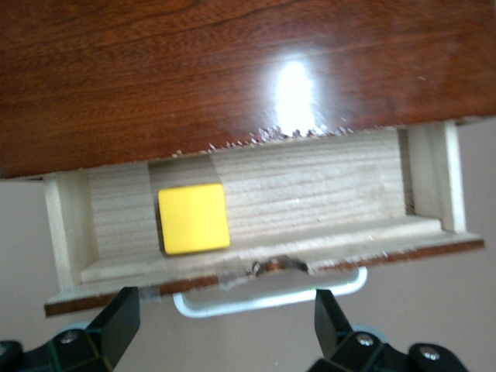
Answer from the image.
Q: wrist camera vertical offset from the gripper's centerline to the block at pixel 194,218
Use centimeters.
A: Up by 2.9 centimeters.
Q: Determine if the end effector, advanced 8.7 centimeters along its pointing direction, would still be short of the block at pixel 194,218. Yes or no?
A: No.
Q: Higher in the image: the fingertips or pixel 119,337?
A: The fingertips.
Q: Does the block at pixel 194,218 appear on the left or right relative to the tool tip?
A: Left.
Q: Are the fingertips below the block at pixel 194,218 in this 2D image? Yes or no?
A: Yes.
